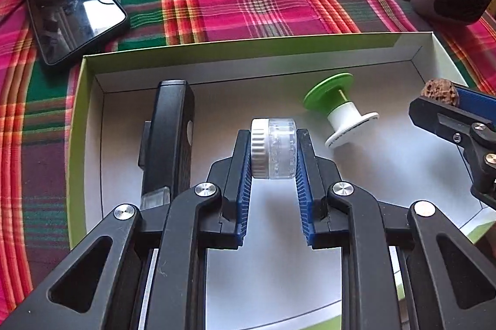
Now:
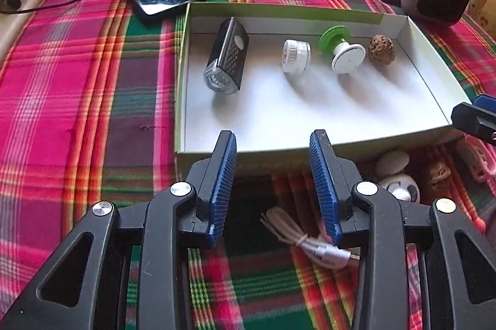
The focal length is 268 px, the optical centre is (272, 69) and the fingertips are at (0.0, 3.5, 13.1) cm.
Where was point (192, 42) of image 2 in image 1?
[106, 110]
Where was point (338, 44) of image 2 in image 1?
[338, 106]
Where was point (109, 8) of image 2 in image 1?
[14, 49]
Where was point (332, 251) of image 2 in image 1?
out of view
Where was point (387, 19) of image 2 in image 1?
[404, 38]
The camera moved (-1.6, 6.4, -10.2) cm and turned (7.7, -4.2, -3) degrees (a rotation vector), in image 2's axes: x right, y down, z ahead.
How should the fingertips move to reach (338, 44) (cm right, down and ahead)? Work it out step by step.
Match in image 1: (338, 106)
Lens distortion: small
Without the rotation = (338, 106) rotated by (-7.7, 4.2, 3) degrees = (358, 149)
Parallax in y = 149 - 44 = 105 px
Pixels from centre = 149 - 69 = 80 px
Depth = (focal length · move down - pixels from centre · move ahead) / parallax = (268 · 6.4 - 80 · (-10.2)) / 105 = (1715.2 - (-816)) / 105 = 2531.2 / 105 = 24.1 cm
Right of the camera ≈ 6.1 cm
Down from the camera ≈ -2.4 cm
Offset = (right, down, depth) - fingertips = (6.1, -2.4, 24.1) - (0.0, 3.5, 13.1) = (6.1, -5.9, 11.0) cm
Would the fingertips close on that exact spot? no
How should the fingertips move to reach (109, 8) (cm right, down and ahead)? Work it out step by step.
Match in image 1: (14, 49)
Lens distortion: significant, but it mostly cancels in the depth
Without the rotation = (14, 49) rotated by (-7.7, 4.2, 3) degrees = (51, 73)
Parallax in y = 73 - 8 = 65 px
Pixels from centre = 73 - 69 = 4 px
Depth = (focal length · move down - pixels from centre · move ahead) / parallax = (268 · 6.4 - 4 · (-10.2)) / 65 = (1715.2 - (-40.8)) / 65 = 1756 / 65 = 27.0 cm
Right of the camera ≈ -19.4 cm
Down from the camera ≈ -7.4 cm
Offset = (right, down, depth) - fingertips = (-19.4, -7.4, 27.0) - (0.0, 3.5, 13.1) = (-19.4, -10.9, 13.9) cm
Would the fingertips close on that exact spot? no
